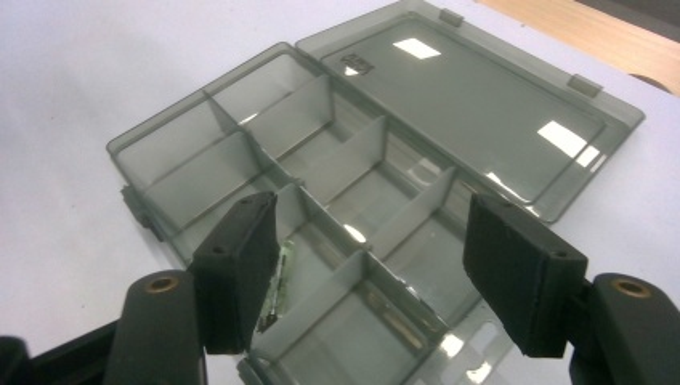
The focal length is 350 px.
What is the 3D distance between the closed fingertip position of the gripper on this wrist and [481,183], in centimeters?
8.6

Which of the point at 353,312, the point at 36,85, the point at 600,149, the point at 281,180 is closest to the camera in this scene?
the point at 353,312

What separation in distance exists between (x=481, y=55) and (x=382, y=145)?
0.133m

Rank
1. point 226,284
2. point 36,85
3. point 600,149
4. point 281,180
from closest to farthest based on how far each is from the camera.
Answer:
point 226,284 < point 281,180 < point 600,149 < point 36,85

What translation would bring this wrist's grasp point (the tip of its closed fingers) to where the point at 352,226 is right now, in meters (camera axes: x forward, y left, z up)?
(0.092, 0.002, -0.014)

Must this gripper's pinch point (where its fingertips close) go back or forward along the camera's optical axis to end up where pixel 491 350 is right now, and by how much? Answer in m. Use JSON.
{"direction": "forward", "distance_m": 0.025}

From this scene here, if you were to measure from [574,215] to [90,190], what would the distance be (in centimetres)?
30.4

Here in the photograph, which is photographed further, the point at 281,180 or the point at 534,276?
the point at 281,180

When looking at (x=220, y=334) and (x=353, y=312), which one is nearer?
(x=220, y=334)

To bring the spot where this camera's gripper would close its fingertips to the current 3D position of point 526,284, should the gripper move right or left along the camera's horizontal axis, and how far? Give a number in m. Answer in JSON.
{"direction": "right", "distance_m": 0.030}

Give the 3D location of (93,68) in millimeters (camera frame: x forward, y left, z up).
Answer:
(297, 211, 107)

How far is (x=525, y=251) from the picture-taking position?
0.073 metres

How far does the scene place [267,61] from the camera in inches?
9.04

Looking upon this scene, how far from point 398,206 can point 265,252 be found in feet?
0.441

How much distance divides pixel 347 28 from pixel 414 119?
120 millimetres

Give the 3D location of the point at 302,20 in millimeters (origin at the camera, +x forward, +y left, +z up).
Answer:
(315, 34, 156)

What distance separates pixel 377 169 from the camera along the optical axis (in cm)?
22.3

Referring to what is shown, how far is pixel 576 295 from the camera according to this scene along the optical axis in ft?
0.222

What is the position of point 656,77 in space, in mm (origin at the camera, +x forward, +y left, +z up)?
(281, -257, 93)

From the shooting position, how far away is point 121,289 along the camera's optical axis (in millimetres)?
193

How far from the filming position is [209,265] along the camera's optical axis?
6.7cm

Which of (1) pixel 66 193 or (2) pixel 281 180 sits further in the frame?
(1) pixel 66 193

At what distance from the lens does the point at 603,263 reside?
0.606 ft

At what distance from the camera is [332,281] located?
0.151 metres

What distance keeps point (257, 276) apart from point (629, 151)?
0.251 m

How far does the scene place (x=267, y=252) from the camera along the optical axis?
0.287 ft

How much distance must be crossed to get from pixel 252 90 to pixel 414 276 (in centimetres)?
15.8
